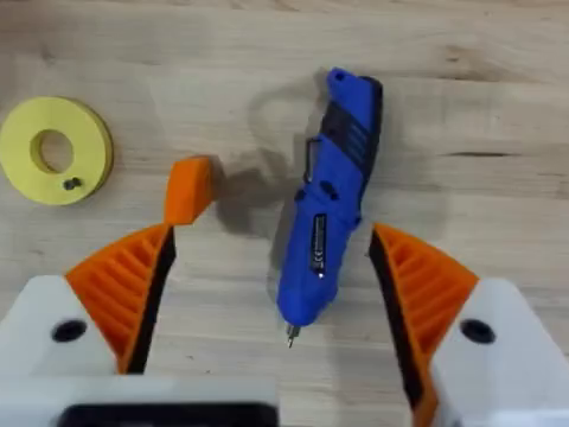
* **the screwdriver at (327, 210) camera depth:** 33.4 centimetres
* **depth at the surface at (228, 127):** 36.0 centimetres
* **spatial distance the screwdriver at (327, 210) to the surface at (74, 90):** 23.1 centimetres
